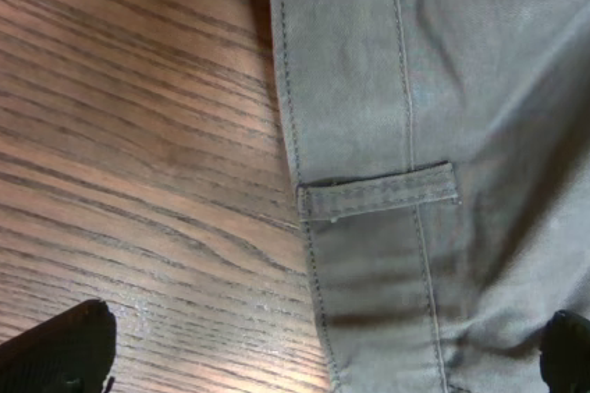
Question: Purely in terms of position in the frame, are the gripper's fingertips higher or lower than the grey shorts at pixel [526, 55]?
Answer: lower

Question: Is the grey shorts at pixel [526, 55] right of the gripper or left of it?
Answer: right

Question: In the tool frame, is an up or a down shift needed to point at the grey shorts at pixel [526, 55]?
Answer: up

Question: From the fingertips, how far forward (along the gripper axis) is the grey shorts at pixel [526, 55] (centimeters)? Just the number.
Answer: 6.8

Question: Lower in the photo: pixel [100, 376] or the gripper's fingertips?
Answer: pixel [100, 376]

